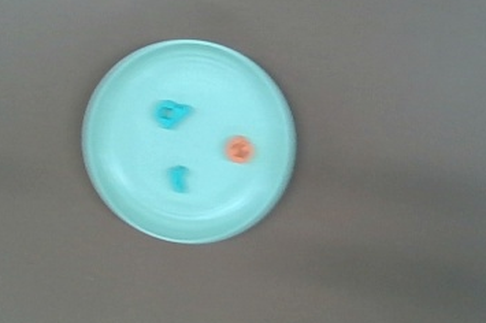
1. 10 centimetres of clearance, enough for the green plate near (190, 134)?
No.
